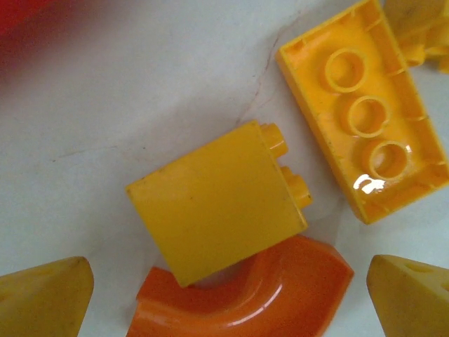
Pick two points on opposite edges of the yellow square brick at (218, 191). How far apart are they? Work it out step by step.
Real span ≈ 3.1 cm
Endpoints: (197, 149), (251, 255)
Span in the image = sqrt((251 - 197)^2 + (255 - 149)^2) = 119 px
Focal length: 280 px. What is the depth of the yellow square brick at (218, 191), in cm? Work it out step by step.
Distance = focal length * real span / span in the image = 280 * 3.1 / 119 = 7.3 cm
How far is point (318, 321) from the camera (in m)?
0.092
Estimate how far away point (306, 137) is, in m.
0.099
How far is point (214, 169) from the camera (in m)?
0.070
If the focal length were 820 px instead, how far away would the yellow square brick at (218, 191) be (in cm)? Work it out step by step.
Distance = focal length * real span / span in the image = 820 * 3.1 / 119 = 21.4 cm
